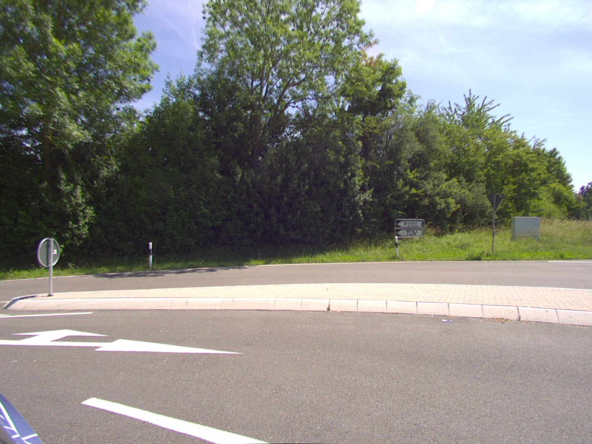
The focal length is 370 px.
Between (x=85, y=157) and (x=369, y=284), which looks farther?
(x=85, y=157)

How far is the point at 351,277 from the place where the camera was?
11.3 metres

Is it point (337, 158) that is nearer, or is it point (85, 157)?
point (85, 157)

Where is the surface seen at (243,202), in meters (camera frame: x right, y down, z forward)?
(-2.58, -0.90, 18.04)

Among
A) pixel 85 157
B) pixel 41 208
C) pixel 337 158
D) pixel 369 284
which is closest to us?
pixel 369 284

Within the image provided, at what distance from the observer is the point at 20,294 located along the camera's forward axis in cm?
924

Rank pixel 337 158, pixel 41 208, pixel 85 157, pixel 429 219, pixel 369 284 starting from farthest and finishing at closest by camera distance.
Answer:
1. pixel 429 219
2. pixel 337 158
3. pixel 85 157
4. pixel 41 208
5. pixel 369 284

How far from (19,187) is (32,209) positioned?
99cm

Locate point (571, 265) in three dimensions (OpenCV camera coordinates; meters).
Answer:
(9.87, 1.50, 13.35)

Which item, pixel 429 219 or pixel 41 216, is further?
pixel 429 219

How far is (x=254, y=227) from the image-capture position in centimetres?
1762

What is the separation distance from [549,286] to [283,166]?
493 inches

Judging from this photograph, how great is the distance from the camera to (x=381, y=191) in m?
20.9

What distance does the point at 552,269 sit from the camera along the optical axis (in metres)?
11.7

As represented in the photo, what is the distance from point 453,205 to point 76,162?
19657 mm

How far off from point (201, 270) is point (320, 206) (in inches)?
286

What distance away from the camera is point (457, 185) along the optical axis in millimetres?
22639

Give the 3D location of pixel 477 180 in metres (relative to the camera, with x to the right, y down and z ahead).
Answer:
(11.70, -2.63, 23.92)

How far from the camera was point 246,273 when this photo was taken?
12454 mm

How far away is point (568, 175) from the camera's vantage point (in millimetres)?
58296

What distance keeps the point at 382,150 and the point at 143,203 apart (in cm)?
1344

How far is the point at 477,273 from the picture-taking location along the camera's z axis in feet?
36.8

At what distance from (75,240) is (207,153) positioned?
7.31 m
